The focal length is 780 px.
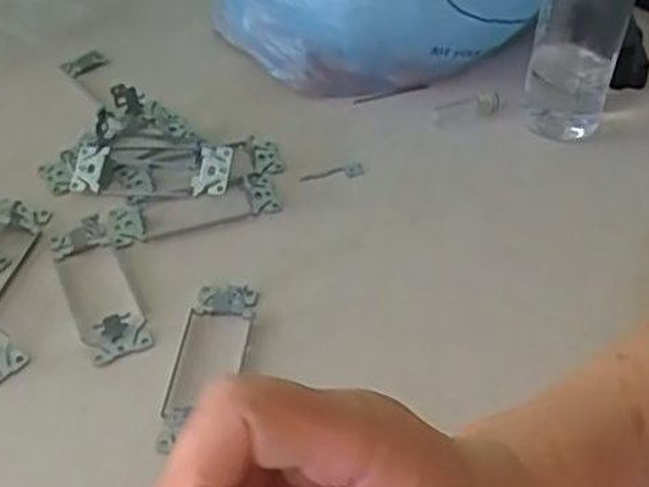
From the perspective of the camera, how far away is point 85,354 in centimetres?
42.3

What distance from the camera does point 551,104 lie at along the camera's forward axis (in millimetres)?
549

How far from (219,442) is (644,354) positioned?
200 millimetres

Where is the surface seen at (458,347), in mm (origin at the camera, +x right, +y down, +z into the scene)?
(75, 58, 429)

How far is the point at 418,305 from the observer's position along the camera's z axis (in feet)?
1.49

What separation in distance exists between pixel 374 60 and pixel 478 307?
0.703 ft

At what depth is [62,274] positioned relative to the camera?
46.2cm

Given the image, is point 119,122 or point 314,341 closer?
point 314,341

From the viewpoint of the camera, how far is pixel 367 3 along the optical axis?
53.8 centimetres

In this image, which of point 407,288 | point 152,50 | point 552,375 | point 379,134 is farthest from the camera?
point 152,50

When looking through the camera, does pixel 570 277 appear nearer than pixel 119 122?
Yes

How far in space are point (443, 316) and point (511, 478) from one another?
18.4 centimetres

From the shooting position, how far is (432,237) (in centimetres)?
49.2

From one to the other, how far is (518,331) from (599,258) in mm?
80

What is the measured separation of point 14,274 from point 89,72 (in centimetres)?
20.4

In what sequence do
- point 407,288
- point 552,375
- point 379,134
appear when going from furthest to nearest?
point 379,134 → point 407,288 → point 552,375

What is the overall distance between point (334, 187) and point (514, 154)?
13.1 centimetres

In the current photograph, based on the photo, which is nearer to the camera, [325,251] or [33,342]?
[33,342]

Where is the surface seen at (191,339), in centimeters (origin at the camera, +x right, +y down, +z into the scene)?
(-7.3, 5.3, 43.3)

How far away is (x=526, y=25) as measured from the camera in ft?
1.81

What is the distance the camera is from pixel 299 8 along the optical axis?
0.55 metres

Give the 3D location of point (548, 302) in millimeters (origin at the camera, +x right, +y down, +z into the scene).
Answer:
(132, 35, 454)

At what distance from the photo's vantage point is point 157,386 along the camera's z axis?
0.41m
